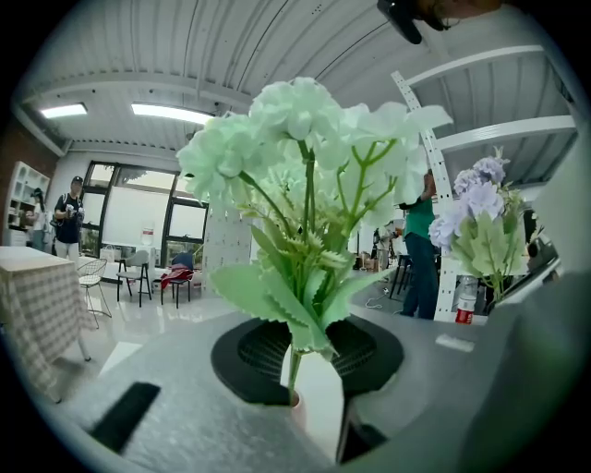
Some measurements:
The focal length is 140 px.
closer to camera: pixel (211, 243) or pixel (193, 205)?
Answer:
Pixel (211, 243)
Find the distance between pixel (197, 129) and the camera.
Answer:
1.76 m
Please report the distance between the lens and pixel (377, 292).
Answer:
2.43 m
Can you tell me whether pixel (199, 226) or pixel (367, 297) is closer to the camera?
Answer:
Pixel (367, 297)
